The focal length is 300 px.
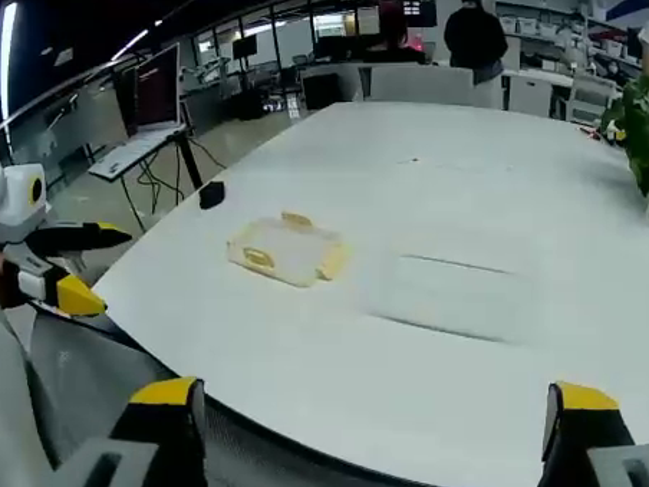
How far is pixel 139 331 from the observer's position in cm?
37.1

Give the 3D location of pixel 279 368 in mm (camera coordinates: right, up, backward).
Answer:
(-51, -132, -300)

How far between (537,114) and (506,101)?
12.55 inches

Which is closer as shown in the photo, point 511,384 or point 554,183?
point 511,384

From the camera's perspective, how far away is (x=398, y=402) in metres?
0.246

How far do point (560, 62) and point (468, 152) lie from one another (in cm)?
413.2

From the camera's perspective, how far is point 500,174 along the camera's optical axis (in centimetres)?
53.3

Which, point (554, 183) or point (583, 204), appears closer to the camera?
point (583, 204)

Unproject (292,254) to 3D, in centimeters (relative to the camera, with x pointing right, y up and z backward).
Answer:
(-4.8, -1.7, -44.2)

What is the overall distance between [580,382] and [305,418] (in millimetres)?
278

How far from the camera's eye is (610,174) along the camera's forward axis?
47.1 centimetres

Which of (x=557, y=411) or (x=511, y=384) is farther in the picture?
(x=511, y=384)

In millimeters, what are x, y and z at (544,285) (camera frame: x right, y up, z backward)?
(274, -56, -304)

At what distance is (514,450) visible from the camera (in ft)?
0.577

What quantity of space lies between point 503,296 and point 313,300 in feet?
0.759

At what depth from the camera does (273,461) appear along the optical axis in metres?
0.234

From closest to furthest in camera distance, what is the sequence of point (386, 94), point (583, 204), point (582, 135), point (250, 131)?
point (583, 204), point (582, 135), point (386, 94), point (250, 131)

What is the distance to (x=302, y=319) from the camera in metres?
0.348

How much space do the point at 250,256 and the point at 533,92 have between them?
8.795 feet

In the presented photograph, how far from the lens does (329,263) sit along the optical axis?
0.412 metres

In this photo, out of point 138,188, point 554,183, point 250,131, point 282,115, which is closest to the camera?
point 554,183

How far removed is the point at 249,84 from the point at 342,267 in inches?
214.03

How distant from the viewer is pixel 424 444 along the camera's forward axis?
0.208m
